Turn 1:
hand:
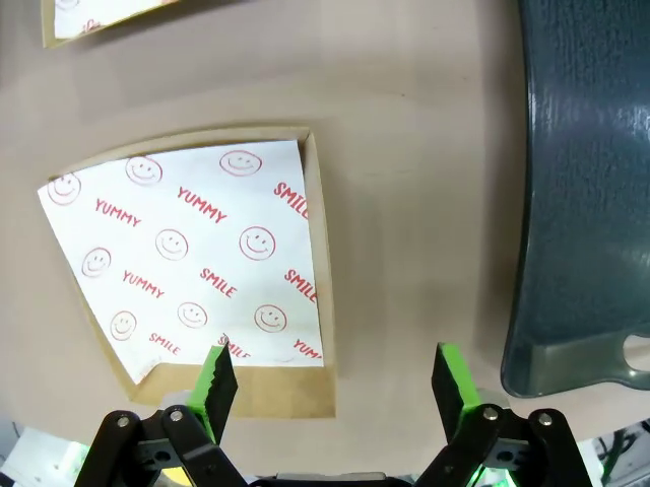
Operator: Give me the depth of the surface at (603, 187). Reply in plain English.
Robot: Looks like 5.8 inches.
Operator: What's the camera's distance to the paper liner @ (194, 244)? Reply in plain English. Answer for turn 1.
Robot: 7.0 inches or so.
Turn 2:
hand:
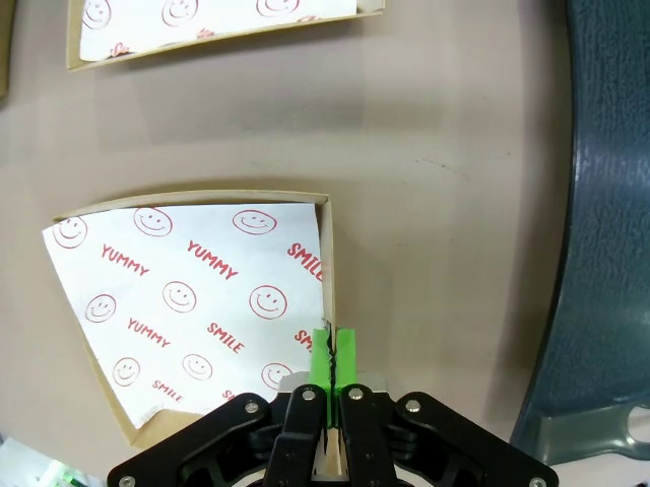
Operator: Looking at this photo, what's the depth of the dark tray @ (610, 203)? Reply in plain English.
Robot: Depth: 5.3 inches.
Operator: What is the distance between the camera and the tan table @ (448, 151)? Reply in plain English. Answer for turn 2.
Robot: 5.7 inches, roughly.
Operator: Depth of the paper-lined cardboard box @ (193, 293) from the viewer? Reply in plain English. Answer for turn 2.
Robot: The paper-lined cardboard box @ (193, 293) sits about 6.3 inches away.
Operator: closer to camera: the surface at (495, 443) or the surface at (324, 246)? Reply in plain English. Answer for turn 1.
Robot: It looks like the surface at (495, 443) is nearer.
